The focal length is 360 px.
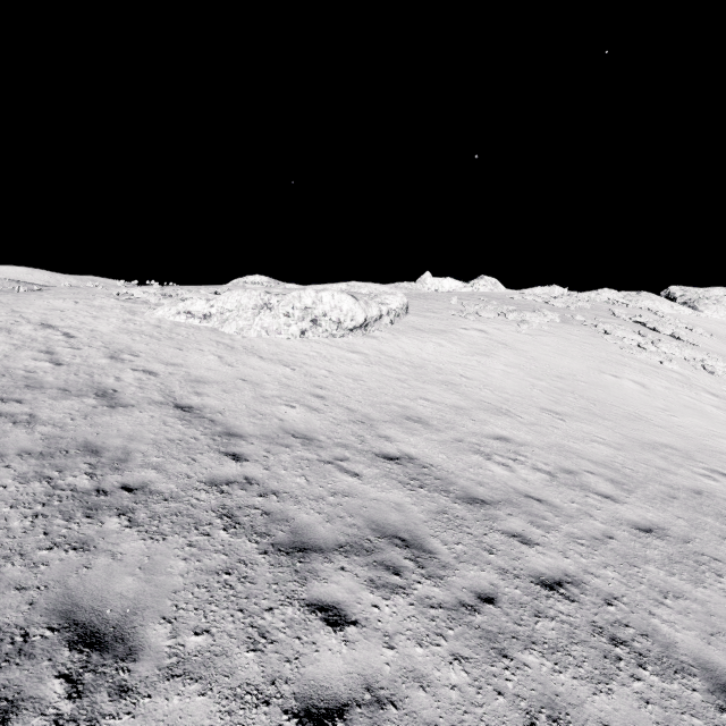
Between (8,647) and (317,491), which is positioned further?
(317,491)

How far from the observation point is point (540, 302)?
36.9 m

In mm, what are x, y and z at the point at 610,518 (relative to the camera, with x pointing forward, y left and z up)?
(8289, -5660, -3562)

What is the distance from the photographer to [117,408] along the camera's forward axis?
9.12m

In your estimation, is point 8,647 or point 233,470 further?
point 233,470

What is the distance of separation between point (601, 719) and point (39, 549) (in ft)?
22.1

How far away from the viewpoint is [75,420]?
8.12m

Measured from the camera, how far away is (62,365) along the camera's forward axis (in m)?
11.6

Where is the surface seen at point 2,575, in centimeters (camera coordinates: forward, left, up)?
(407, 404, -238)

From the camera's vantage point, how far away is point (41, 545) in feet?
15.0

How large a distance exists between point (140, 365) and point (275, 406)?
5.56 metres

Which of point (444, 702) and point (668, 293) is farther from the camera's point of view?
point (668, 293)

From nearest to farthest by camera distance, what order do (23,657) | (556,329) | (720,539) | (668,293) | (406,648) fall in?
(23,657), (406,648), (720,539), (556,329), (668,293)

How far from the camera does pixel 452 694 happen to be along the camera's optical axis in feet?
12.3

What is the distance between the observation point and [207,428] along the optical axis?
8867mm

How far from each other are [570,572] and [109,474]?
808cm

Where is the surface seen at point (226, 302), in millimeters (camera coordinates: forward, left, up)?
(19328, 7278, 3231)

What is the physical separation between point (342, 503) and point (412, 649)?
2858 mm

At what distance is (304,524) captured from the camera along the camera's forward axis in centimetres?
597

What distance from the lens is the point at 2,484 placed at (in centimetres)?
557

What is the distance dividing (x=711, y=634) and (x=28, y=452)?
11611 millimetres

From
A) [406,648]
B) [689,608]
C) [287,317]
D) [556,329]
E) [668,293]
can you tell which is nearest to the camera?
[406,648]

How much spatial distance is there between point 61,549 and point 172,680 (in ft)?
7.99
